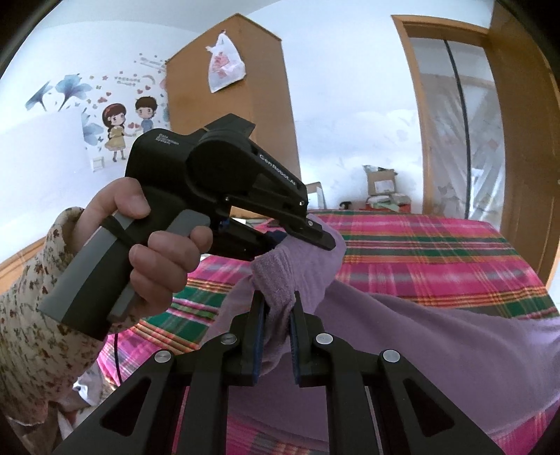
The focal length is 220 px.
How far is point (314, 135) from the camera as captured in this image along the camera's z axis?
150.2 cm

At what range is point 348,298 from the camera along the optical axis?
26.6cm

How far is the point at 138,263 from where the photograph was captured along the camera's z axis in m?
0.09

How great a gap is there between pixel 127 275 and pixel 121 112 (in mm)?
1728

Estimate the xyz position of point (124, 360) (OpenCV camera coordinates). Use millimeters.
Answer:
(-220, 171, 212)

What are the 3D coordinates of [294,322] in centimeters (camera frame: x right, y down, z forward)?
(0.7, 3.6, 9.1)

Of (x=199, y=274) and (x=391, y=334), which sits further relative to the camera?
(x=199, y=274)

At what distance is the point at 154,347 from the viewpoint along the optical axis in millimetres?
243

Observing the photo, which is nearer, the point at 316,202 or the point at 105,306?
the point at 105,306

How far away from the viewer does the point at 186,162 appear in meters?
0.11

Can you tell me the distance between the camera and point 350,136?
136.9 centimetres

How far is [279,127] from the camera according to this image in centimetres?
134.7

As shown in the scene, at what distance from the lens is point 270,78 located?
1.17 meters

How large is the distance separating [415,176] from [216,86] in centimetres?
142.7

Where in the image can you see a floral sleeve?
(32,315)

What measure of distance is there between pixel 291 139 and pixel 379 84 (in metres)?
0.80

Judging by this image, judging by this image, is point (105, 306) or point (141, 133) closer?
point (105, 306)

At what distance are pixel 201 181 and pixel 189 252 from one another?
4.4 cm
